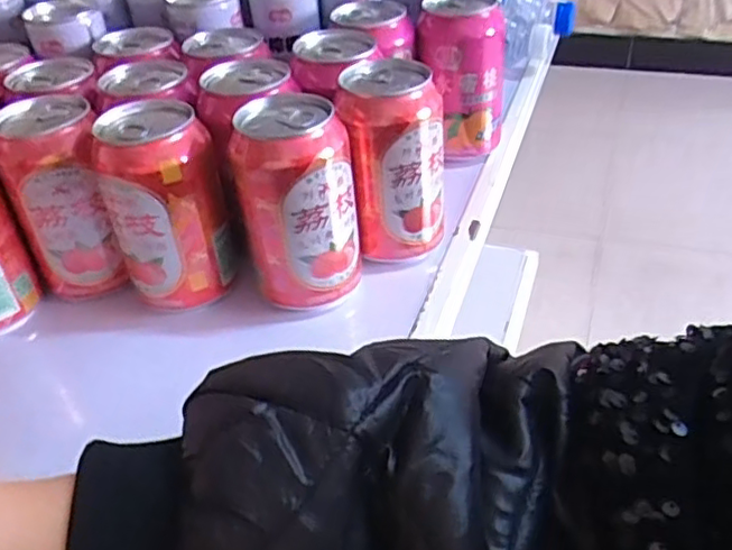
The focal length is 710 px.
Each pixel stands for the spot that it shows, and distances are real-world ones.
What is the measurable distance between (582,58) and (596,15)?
16.1cm

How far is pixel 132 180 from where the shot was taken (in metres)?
0.372

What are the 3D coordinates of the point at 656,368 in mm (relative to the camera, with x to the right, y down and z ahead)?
(101, 33, 245)

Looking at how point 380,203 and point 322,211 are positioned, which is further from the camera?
point 380,203

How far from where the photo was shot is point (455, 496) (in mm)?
228

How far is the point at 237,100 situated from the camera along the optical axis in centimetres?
41.0

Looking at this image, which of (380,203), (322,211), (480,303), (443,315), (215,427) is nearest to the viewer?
(215,427)

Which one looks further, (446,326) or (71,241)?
(446,326)

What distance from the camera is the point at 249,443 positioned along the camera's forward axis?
8.84 inches

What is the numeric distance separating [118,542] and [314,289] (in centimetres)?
18.6

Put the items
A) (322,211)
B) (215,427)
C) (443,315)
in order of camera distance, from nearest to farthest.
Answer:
(215,427) < (322,211) < (443,315)

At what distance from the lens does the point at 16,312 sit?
42.4cm

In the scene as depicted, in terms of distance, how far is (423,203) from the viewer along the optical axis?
43.1 centimetres

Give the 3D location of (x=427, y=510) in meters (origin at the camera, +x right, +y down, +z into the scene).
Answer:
(0.020, 0.076, 0.227)

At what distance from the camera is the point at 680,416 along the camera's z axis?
229 mm

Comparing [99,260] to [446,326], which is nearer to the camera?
[99,260]

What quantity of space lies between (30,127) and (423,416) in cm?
28.8

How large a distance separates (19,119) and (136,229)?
0.091 metres

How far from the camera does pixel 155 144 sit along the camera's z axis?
0.371 m

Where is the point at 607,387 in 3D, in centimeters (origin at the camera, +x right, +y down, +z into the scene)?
(8.5, 4.0, 24.8)

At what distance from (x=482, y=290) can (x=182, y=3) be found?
0.718 m

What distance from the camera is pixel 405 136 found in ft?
1.299

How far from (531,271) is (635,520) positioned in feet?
2.914
